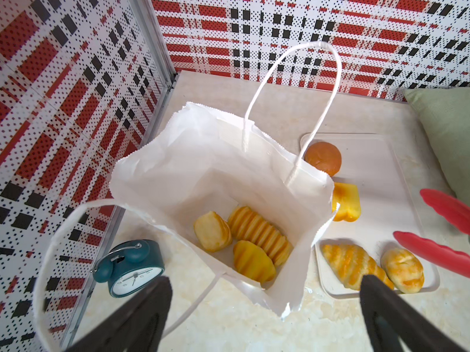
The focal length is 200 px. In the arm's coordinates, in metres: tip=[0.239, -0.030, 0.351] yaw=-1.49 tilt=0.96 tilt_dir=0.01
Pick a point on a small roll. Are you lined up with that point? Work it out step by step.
Small roll: pixel (401, 264)
Going straight down, the gripper lands at: (254, 285)
Gap right in the image ≈ 0.304 m
Gap up in the image ≈ 0.035 m
Image right, in the arm's axes = (cos(yaw), sin(yaw)) = (cos(-1.49), sin(-1.49)) = (0.081, -0.997)
Image up, in the arm's axes = (-sin(yaw), cos(yaw)) = (0.997, 0.081)
Move = gap right × image right + gap up × image up = 0.304 × (0.081, -0.997) + 0.035 × (0.997, 0.081) = (0.060, -0.300) m
Target = tip + move = (0.239, -0.030) + (0.060, -0.300) = (0.299, -0.330) m
Length of the move = √(0.060² + (-0.300)²) = 0.306 m
Lined up (within 0.02 m)? 0.306 ≥ 0.02, so no
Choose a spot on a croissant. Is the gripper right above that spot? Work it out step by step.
Croissant: pixel (350, 262)
Going straight down, the gripper lands at: (254, 285)
Gap right in the image ≈ 0.200 m
Gap up in the image ≈ 0.039 m
Image right, in the arm's axes = (cos(yaw), sin(yaw)) = (cos(-1.49), sin(-1.49)) = (0.081, -0.997)
Image up, in the arm's axes = (-sin(yaw), cos(yaw)) = (0.997, 0.081)
Move = gap right × image right + gap up × image up = 0.200 × (0.081, -0.997) + 0.039 × (0.997, 0.081) = (0.055, -0.196) m
Target = tip + move = (0.239, -0.030) + (0.055, -0.196) = (0.294, -0.226) m
Length of the move = √(0.055² + (-0.196)²) = 0.204 m
Lined up (within 0.02 m)? 0.204 ≥ 0.02, so no
